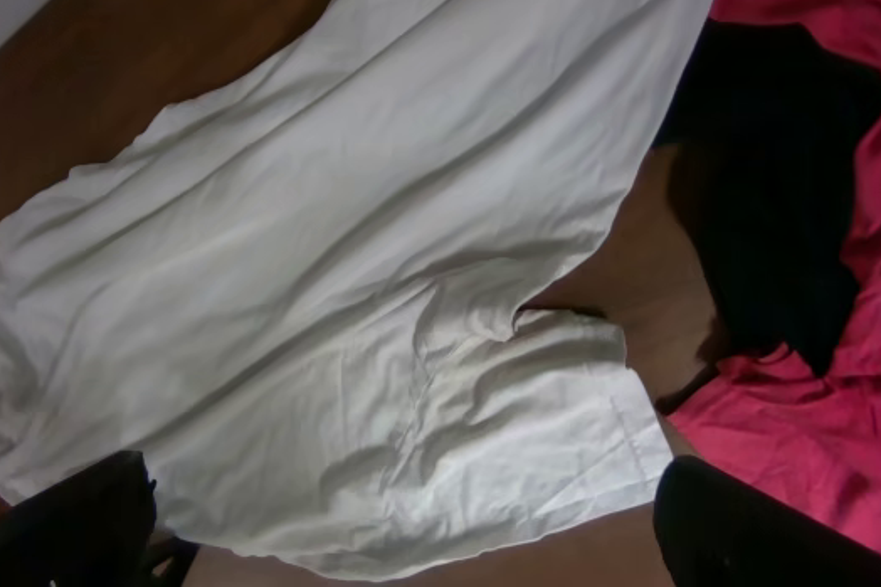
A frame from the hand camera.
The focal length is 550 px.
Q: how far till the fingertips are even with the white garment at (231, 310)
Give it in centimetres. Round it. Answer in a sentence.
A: The axial distance from the jaws to the white garment at (231, 310) is 30 centimetres.
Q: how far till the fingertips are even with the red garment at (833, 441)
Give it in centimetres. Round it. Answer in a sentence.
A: The axial distance from the jaws to the red garment at (833, 441) is 17 centimetres.
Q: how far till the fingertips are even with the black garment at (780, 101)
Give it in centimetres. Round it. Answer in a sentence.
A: The axial distance from the jaws to the black garment at (780, 101) is 23 centimetres.
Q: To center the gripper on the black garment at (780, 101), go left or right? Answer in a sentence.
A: With the gripper as reference, the black garment at (780, 101) sits to the right.
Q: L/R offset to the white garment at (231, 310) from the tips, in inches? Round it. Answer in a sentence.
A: To be in line with the white garment at (231, 310), the fingertips should slide 5 inches to the left.
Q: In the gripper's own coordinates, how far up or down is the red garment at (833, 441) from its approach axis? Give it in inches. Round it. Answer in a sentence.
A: In the tool frame, the vertical correction needed to align with the red garment at (833, 441) is 5 inches down.
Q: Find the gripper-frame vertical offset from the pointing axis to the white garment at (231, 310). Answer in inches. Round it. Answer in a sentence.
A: The TCP, moving up or down in the end effector's frame to center on the white garment at (231, 310), needs to go 5 inches down.
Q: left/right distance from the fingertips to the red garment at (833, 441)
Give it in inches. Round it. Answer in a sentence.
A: Relative to the jaws, the side-to-side position of the red garment at (833, 441) is 10 inches to the right.
